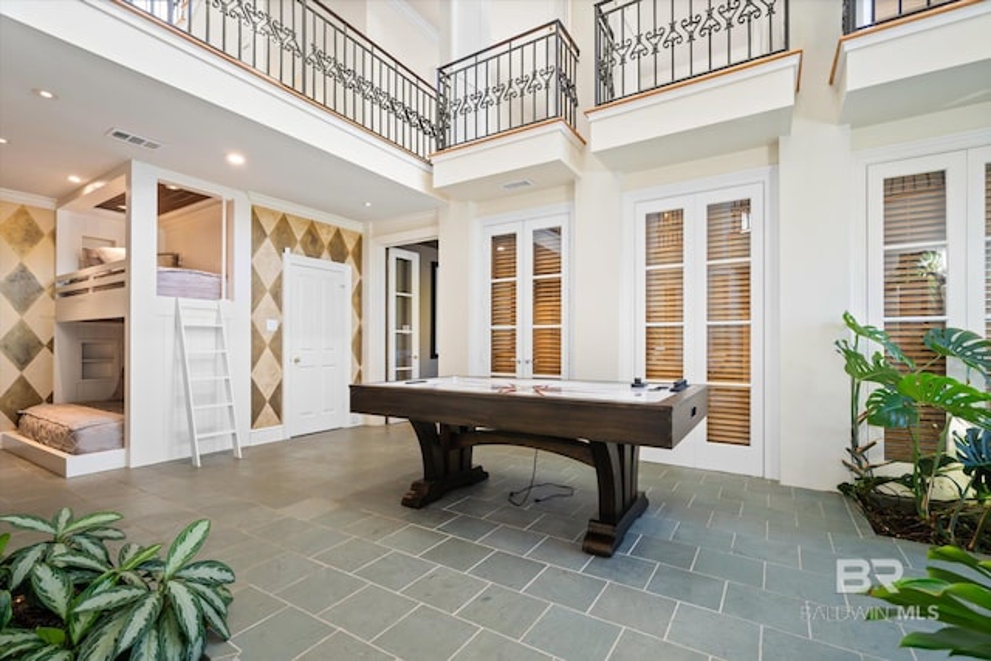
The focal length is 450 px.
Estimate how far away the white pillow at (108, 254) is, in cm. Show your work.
Edges: (94, 251), (126, 252)
Physical size: about 36.2 cm
Apparent size = sqrt((126 - 94)^2 + (252 - 251)^2) = 32 px
Depth = focal length * physical size / apparent size = 450 * 36.2 / 32 = 509.1 cm
